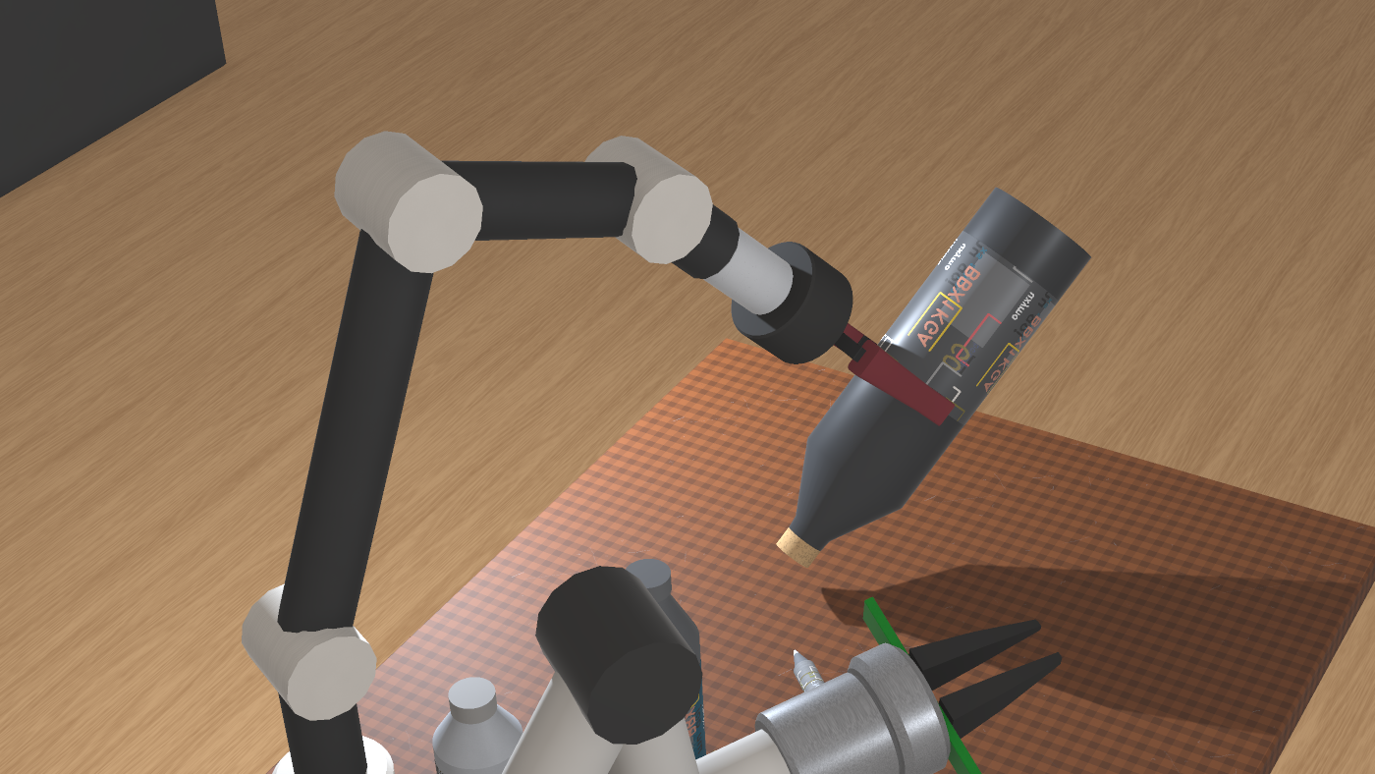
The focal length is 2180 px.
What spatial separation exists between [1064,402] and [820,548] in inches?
58.98

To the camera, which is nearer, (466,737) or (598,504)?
(466,737)

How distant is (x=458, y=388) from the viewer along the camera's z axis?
3.165m

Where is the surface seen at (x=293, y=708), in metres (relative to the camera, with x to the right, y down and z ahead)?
(-0.248, 0.202, 1.373)

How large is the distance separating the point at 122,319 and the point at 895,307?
1.186 meters

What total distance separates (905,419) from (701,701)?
0.908 feet

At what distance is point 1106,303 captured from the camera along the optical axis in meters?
3.278

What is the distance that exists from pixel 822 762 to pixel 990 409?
6.264ft

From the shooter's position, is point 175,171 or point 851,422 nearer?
point 851,422

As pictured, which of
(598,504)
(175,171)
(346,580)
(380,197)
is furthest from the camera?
(175,171)

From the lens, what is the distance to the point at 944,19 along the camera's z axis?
13.554 feet

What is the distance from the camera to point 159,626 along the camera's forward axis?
2750 mm

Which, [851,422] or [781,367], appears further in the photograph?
[781,367]

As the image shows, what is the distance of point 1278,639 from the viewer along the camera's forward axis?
1583mm

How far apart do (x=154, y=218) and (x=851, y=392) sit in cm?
226.6

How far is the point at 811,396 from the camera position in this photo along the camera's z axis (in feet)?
6.129

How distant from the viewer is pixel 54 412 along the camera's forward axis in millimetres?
3162

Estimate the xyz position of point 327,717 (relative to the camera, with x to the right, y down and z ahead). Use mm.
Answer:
(-230, 211, 1393)

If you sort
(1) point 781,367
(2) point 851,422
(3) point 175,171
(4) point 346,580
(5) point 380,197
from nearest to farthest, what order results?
(5) point 380,197
(4) point 346,580
(2) point 851,422
(1) point 781,367
(3) point 175,171

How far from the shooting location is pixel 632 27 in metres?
4.161

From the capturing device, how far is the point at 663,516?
173.8 centimetres

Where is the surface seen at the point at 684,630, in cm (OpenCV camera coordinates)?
(-0.2, 15.7, 140.9)

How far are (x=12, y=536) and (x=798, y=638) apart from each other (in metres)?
1.639
